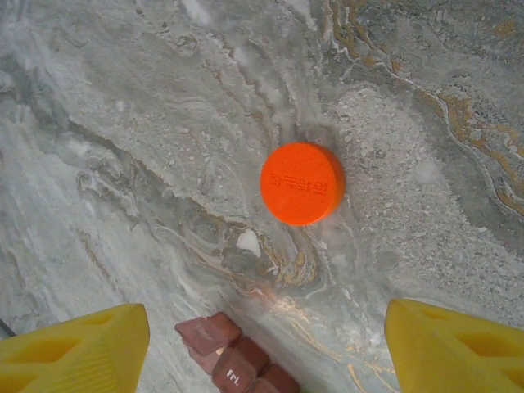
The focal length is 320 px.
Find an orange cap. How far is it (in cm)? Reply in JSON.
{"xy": [302, 182], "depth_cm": 19.1}
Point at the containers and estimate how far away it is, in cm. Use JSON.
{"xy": [233, 360], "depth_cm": 23.0}
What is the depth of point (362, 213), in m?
0.193
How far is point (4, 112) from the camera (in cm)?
41.3
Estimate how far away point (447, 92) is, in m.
0.164
